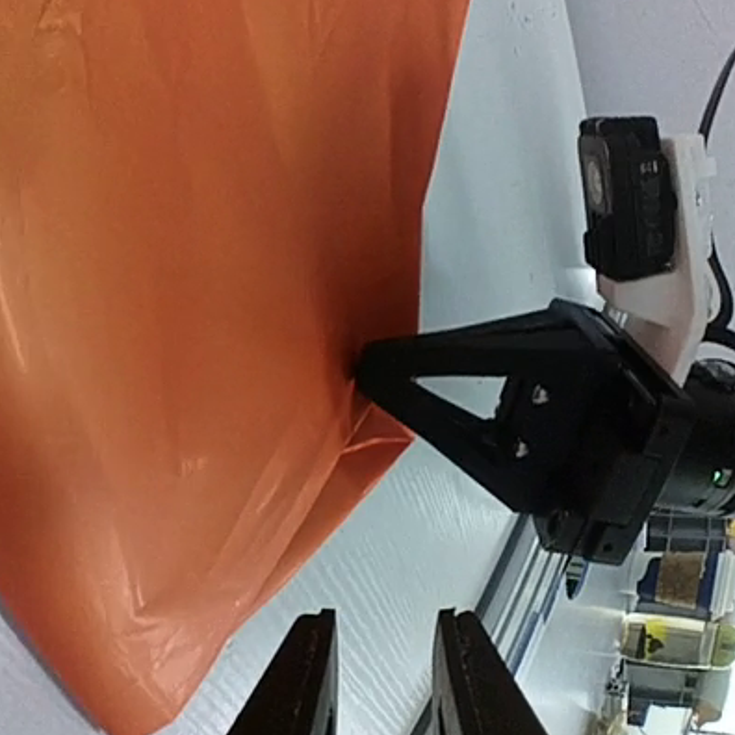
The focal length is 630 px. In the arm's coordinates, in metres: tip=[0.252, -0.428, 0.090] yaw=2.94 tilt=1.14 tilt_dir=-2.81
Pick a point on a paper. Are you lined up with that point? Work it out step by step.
Paper: pixel (134, 251)
Spot straight below the gripper: (92, 536)
Error right in the image: about 0.010 m
Error up in the image: about 0.068 m
Image right, in the arm's axes = (cos(yaw), sin(yaw)) = (cos(2.94), sin(2.94)) = (-0.980, 0.200)
Image up, in the arm's axes = (-sin(yaw), cos(yaw)) = (-0.200, -0.980)
Move = error right * image right + error up * image up = 0.010 * (-0.980, 0.200) + 0.068 * (-0.200, -0.980) = (-0.023, -0.065) m
Target = tip + move = (0.252, -0.428) + (-0.023, -0.065) = (0.229, -0.493) m
Distance to move = sqrt((-0.023)^2 + (-0.065)^2) = 0.069 m
Lined up (within 0.02 m)? 0.069 >= 0.02, so no
